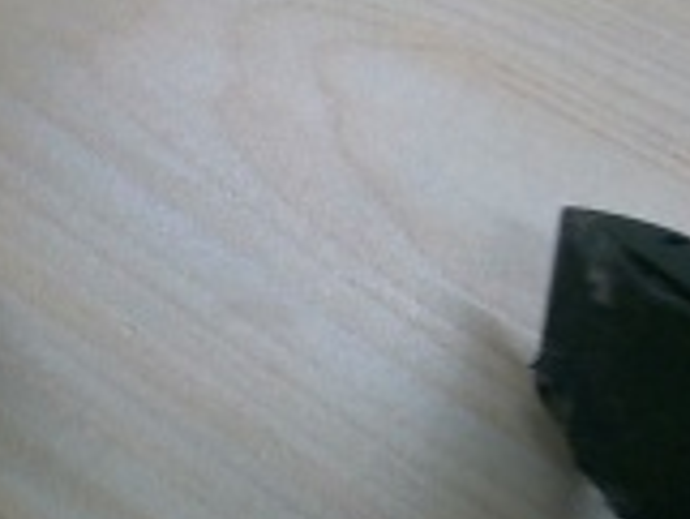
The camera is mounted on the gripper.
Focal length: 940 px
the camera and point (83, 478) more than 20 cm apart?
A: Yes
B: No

B

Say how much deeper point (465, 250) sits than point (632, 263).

3.2 cm

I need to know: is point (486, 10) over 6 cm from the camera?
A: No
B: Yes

B

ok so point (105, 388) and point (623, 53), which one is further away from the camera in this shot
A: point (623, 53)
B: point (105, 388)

A

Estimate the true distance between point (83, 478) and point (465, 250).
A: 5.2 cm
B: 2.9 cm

A

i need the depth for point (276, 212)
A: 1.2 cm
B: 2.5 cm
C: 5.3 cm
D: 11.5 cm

D

